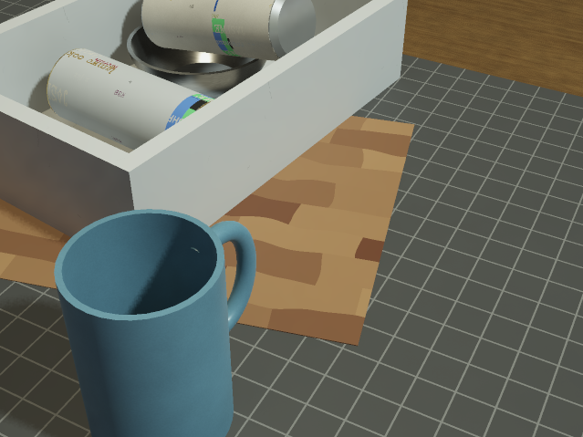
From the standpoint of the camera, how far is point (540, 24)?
276.9 centimetres

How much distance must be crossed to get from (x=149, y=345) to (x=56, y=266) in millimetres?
53

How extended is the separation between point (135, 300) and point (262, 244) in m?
0.12

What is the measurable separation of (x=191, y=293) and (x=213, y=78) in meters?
0.24

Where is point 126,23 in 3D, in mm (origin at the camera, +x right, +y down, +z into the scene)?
(-132, -156, 653)

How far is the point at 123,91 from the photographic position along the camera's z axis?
21.38 inches

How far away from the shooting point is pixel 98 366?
334 mm

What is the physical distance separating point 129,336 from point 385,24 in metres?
0.38

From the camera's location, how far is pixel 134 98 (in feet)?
1.76

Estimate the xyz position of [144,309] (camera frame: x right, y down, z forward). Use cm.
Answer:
(-7.2, 4.5, 40.0)

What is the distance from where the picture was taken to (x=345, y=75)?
589 mm

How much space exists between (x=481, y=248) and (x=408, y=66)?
238mm

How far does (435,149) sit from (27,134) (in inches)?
11.05

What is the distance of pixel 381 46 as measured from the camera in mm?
620

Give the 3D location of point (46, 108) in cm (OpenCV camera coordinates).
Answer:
(-18.5, -8.3, 61.8)

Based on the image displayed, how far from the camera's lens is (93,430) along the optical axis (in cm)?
37.6

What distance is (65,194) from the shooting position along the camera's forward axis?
483 mm

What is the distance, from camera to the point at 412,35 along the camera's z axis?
8.841 ft
